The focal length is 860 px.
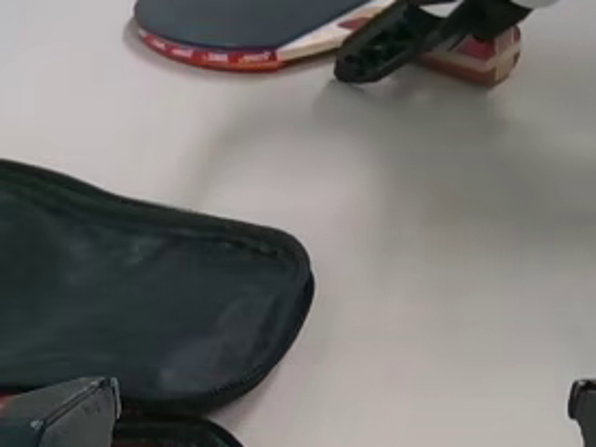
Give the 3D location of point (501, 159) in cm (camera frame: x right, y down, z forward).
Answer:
(9.4, -2.9, 40.6)

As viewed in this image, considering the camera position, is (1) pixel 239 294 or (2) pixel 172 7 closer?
(1) pixel 239 294

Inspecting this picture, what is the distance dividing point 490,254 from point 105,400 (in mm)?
271

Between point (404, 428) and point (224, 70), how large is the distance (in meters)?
0.302

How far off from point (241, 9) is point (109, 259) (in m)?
0.261

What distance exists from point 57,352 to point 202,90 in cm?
23.2

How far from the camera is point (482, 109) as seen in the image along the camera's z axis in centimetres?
44.6

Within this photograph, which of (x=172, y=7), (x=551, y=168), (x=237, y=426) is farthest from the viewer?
(x=172, y=7)

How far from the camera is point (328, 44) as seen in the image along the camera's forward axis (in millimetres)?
522

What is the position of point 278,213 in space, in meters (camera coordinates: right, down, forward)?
(-0.009, -0.004, 0.391)

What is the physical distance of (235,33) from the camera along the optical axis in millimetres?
537

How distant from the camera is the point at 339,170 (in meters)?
0.414

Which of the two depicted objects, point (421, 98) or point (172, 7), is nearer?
point (421, 98)

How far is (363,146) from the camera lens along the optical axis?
0.430 meters

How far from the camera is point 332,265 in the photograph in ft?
1.164

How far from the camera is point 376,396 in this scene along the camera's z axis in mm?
291

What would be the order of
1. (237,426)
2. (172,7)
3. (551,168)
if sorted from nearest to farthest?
(237,426) → (551,168) → (172,7)

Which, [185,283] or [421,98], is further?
[421,98]

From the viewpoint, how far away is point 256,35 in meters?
0.534

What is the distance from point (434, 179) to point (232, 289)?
118mm

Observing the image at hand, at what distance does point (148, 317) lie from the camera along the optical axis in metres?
0.325

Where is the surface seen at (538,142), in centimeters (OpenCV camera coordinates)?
(11.3, -3.8, 41.5)

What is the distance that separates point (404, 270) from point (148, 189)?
0.460 feet
